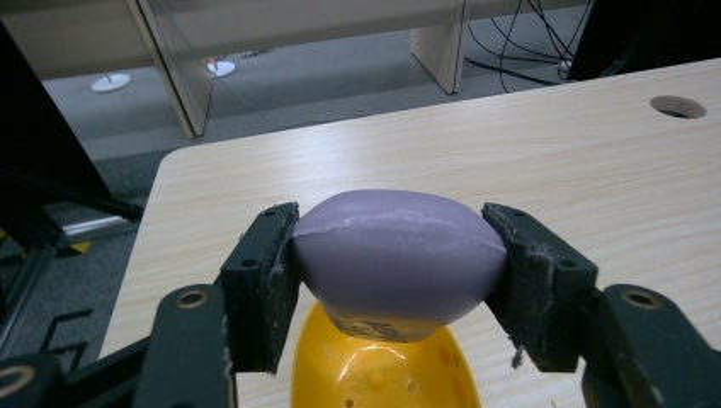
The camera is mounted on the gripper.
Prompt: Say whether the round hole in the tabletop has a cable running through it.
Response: No, it doesn't.

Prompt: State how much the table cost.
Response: Can't tell from the photo.

Prompt: Work out how far the yellow rounded shell at pixel (374, 371) is from the camera's viewpoint.
Response: 7.5 in

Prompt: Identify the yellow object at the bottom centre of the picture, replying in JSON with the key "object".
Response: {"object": "soap dish"}

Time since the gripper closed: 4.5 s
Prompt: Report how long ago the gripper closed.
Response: 4.5 s

